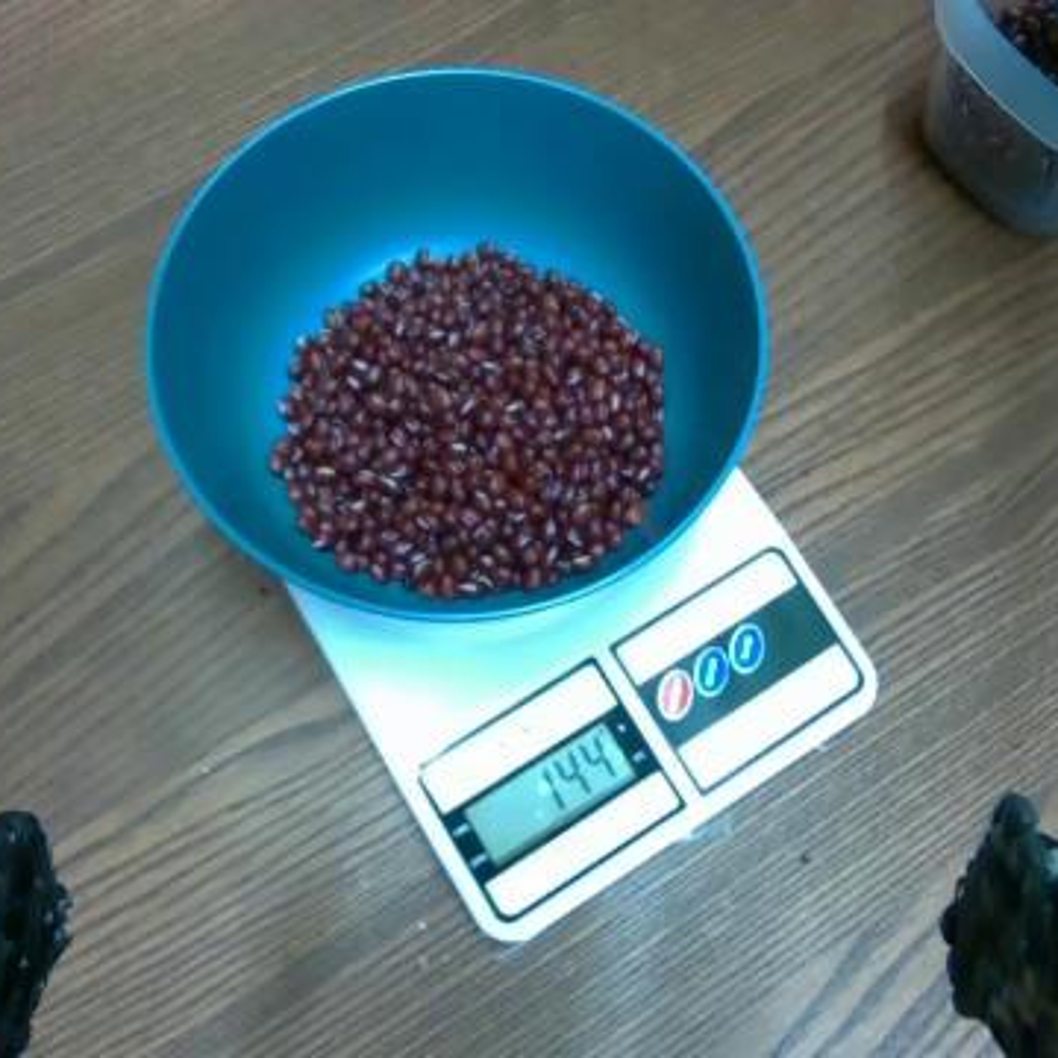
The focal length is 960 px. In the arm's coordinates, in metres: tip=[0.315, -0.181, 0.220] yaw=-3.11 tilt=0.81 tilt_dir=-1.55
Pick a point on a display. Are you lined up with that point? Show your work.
Display: pixel (545, 794)
Going straight down, the gripper lands at: (512, 878)
Offset right in the picture ≈ 0.011 m
Offset up in the picture ≈ 0.025 m
Picture right, in the arm's axes = (cos(yaw), sin(yaw)) = (cos(-3.11), sin(-3.11)) = (-1.000, -0.032)
Picture up, in the arm's axes = (-sin(yaw), cos(yaw)) = (0.032, -1.000)
Move = offset right × picture right + offset up × picture up = 0.011 × (-1.000, -0.032) + 0.025 × (0.032, -1.000) = (-0.010, -0.025) m
New position = tip + move = (0.315, -0.181) + (-0.010, -0.025) = (0.305, -0.206) m
Distance to move = √((-0.010)² + (-0.025)²) = 0.027 m
Lined up (within 0.02 m)? 0.027 ≥ 0.02, so no
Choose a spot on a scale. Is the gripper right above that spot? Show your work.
Scale: pixel (577, 721)
Going straight down, the gripper lands at: (512, 878)
Offset right in the picture ≈ 0.021 m
Offset up in the picture ≈ 0.047 m
Picture right, in the arm's axes = (cos(yaw), sin(yaw)) = (cos(-3.11), sin(-3.11)) = (-1.000, -0.032)
Picture up, in the arm's axes = (-sin(yaw), cos(yaw)) = (0.032, -1.000)
Move = offset right × picture right + offset up × picture up = 0.021 × (-1.000, -0.032) + 0.047 × (0.032, -1.000) = (-0.019, -0.048) m
New position = tip + move = (0.315, -0.181) + (-0.019, -0.048) = (0.296, -0.229) m
Distance to move = √((-0.019)² + (-0.048)²) = 0.052 m
Lined up (within 0.02 m)? 0.052 ≥ 0.02, so no
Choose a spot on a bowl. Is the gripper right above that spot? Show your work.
Bowl: pixel (442, 160)
Going straight down, the gripper lands at: (512, 878)
Offset right in the picture ≈ -0.025 m
Offset up in the picture ≈ 0.218 m
Picture right, in the arm's axes = (cos(yaw), sin(yaw)) = (cos(-3.11), sin(-3.11)) = (-1.000, -0.032)
Picture up, in the arm's axes = (-sin(yaw), cos(yaw)) = (0.032, -1.000)
Move = offset right × picture right + offset up × picture up = -0.025 × (-1.000, -0.032) + 0.218 × (0.032, -1.000) = (0.032, -0.217) m
New position = tip + move = (0.315, -0.181) + (0.032, -0.217) = (0.347, -0.398) m
Distance to move = √(0.032² + (-0.217)²) = 0.219 m
Lined up (within 0.02 m)? 0.219 ≥ 0.02, so no
